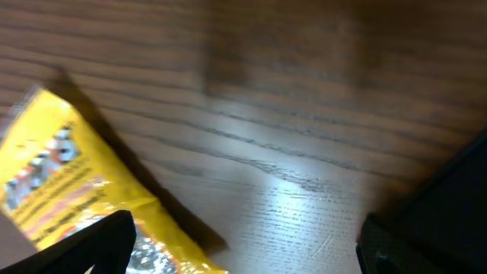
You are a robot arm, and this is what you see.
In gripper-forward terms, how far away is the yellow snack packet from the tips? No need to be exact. 0.05m
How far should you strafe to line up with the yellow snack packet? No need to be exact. 0.11m left
